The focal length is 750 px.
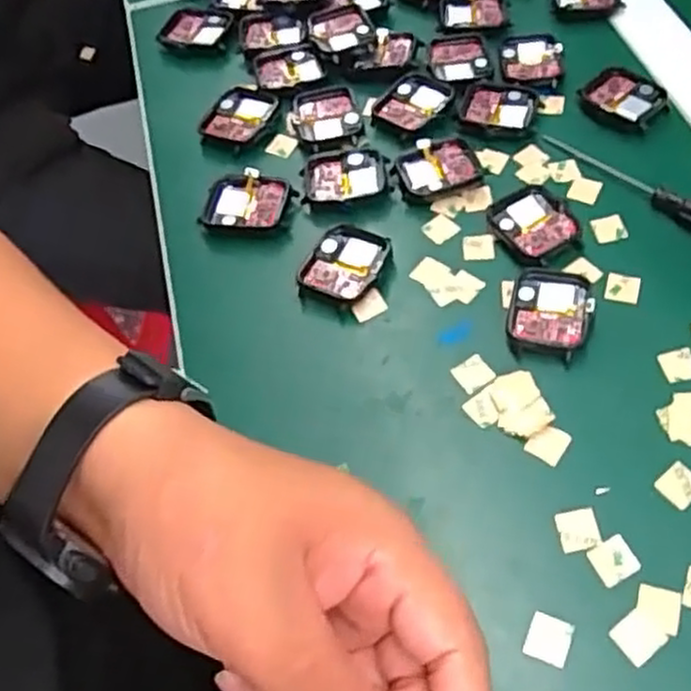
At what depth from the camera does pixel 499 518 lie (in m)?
0.30

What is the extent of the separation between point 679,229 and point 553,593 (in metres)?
0.19

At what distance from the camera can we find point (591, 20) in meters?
0.46

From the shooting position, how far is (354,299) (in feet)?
1.21

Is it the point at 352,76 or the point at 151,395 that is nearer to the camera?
the point at 151,395

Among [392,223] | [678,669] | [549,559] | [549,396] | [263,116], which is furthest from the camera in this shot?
[263,116]

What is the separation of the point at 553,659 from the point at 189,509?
14.5 cm

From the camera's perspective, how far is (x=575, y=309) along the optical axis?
0.34 m

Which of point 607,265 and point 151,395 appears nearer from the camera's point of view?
point 151,395

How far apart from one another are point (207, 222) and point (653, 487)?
0.26m

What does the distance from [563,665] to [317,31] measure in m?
0.39

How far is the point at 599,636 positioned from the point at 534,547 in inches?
1.57

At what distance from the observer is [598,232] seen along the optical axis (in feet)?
1.23

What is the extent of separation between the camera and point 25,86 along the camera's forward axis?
74.9 cm

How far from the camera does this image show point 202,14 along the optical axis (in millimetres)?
511

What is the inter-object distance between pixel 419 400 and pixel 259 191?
0.504 ft

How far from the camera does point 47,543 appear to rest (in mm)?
255

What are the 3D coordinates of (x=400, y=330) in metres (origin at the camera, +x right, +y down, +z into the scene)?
(0.028, -0.008, 0.360)

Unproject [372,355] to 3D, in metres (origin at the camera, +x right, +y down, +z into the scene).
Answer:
(0.015, 0.004, 0.353)

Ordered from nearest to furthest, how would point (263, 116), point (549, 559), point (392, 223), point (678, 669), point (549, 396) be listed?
1. point (678, 669)
2. point (549, 559)
3. point (549, 396)
4. point (392, 223)
5. point (263, 116)

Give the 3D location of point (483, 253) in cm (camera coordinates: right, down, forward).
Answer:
(7.2, -4.8, 37.7)

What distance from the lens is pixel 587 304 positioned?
0.34 metres

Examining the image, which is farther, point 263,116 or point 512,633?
point 263,116
